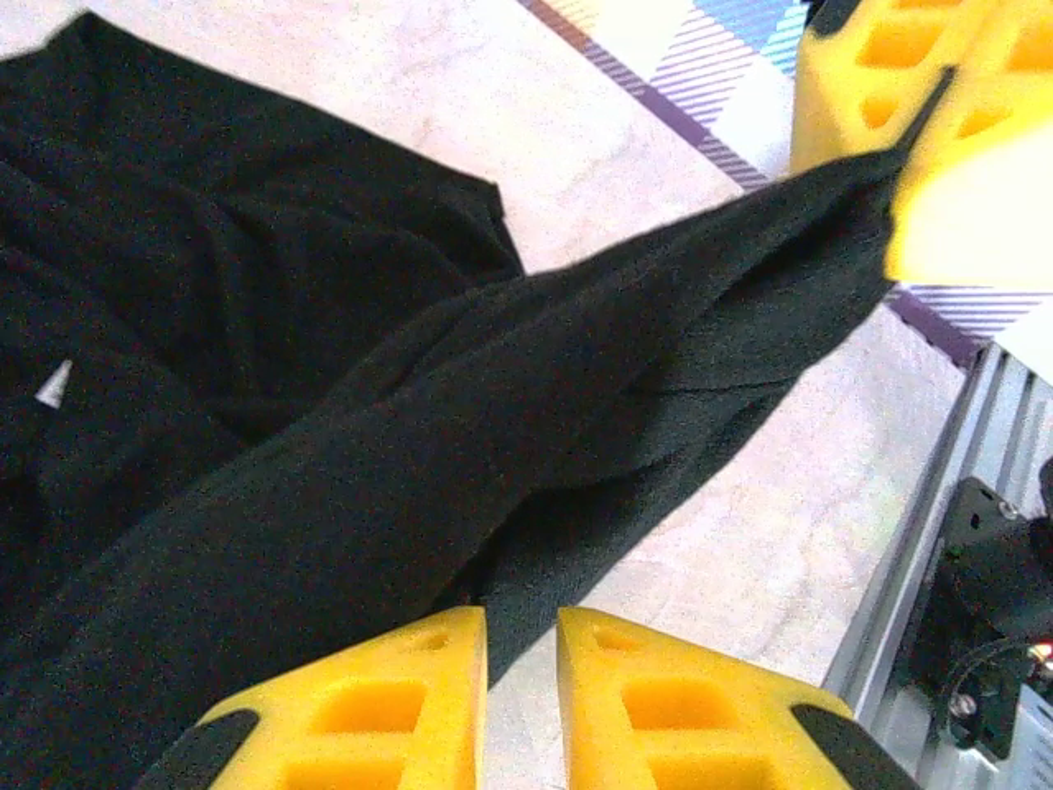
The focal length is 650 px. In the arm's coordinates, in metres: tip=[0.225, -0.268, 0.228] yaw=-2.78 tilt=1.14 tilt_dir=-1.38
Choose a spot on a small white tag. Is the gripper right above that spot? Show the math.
Small white tag: pixel (55, 384)
Spot straight below the gripper: (361, 782)
Gap right in the image ~ -0.141 m
Gap up in the image ~ 0.136 m
Image right, in the arm's axes = (cos(yaw), sin(yaw)) = (cos(-2.78), sin(-2.78)) = (-0.935, -0.354)
Image up, in the arm's axes = (-sin(yaw), cos(yaw)) = (0.354, -0.935)
Move = gap right * image right + gap up * image up = -0.141 * (-0.935, -0.354) + 0.136 * (0.354, -0.935) = (0.180, -0.077) m
Goal = tip + move = (0.225, -0.268) + (0.180, -0.077) = (0.405, -0.345) m
Distance to move = sqrt(0.180**2 + (-0.077)**2) = 0.196 m
Lined up (within 0.02 m)? 0.196 >= 0.02, so no
